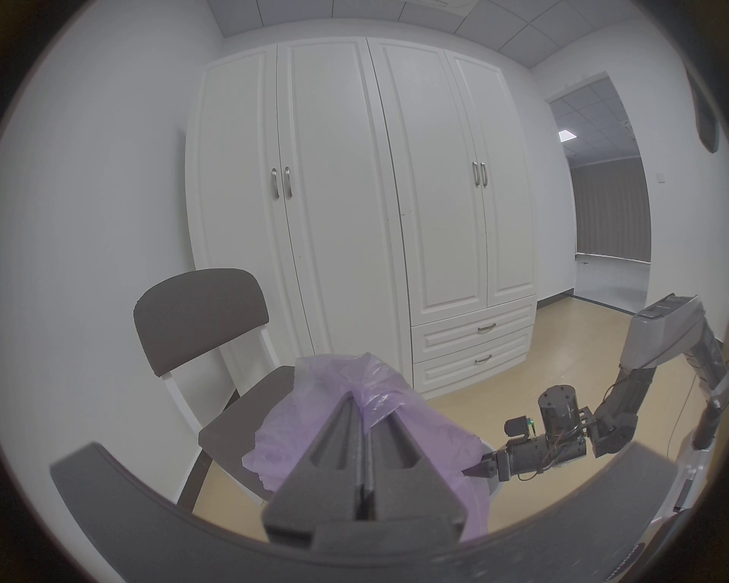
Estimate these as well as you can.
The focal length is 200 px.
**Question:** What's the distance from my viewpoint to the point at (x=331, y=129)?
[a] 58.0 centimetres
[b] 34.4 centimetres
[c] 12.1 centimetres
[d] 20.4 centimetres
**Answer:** a

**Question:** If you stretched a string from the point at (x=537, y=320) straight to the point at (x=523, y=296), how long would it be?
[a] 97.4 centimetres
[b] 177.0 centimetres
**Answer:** a

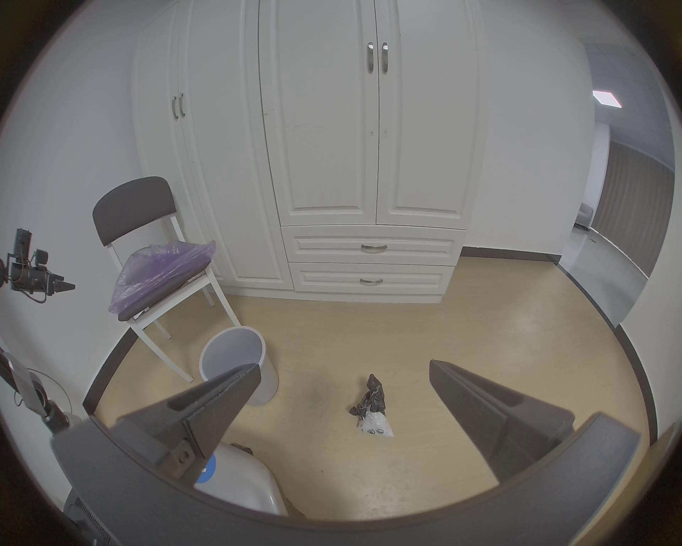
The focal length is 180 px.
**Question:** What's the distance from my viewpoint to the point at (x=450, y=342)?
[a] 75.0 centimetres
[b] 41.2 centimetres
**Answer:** a

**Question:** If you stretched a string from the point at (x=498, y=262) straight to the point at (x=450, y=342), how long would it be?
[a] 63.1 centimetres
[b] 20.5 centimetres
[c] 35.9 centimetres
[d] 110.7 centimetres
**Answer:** d

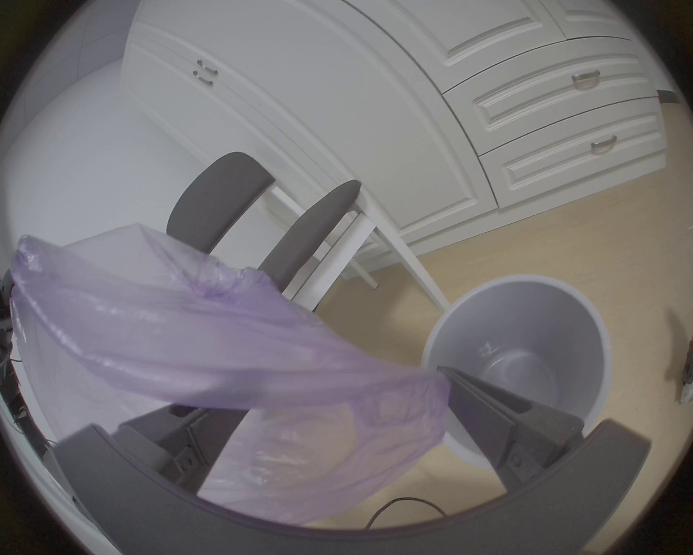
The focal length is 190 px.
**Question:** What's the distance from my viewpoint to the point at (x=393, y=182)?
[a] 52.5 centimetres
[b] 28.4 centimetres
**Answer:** a

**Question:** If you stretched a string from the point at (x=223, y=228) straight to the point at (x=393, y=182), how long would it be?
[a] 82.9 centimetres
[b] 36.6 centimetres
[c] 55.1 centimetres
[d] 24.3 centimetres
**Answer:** c

